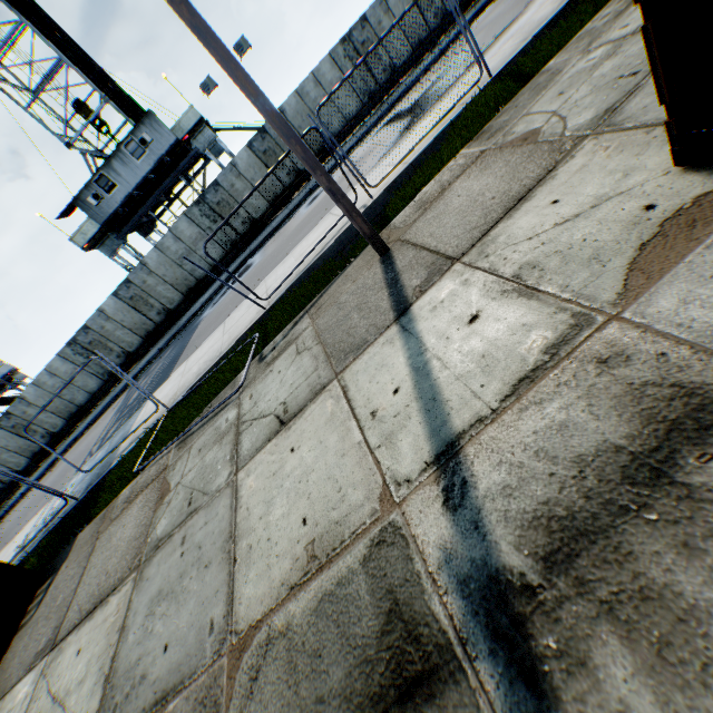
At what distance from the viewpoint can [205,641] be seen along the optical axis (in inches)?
126

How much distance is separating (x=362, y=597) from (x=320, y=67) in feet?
74.6

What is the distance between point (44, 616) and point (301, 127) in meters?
21.2

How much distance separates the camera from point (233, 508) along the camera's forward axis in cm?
427

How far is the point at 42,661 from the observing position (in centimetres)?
520

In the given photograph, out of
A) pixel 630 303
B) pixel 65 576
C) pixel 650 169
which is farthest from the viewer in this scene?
pixel 65 576

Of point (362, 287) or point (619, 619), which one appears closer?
point (619, 619)

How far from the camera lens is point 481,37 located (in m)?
13.1

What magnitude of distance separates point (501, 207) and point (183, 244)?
19745 millimetres

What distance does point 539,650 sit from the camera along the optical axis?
1.69 m

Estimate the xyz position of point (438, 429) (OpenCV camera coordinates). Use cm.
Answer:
(67, 60, 291)

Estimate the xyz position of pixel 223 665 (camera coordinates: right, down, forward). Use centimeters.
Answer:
(-108, 252, 290)

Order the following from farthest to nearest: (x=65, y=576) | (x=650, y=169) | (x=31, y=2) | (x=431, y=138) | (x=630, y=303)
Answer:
(x=31, y=2) → (x=431, y=138) → (x=65, y=576) → (x=650, y=169) → (x=630, y=303)

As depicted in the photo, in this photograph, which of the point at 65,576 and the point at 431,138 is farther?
the point at 431,138

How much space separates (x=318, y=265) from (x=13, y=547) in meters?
14.1

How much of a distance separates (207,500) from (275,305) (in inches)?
188

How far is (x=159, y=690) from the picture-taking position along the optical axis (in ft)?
10.6

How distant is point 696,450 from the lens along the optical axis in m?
1.75

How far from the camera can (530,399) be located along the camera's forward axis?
252cm

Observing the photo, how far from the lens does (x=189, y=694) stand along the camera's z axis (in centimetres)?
295

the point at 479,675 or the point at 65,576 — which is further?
the point at 65,576

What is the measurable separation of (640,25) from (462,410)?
20.3 feet

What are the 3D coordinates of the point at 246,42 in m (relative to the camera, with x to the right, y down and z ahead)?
(-5.97, -17.06, 19.39)
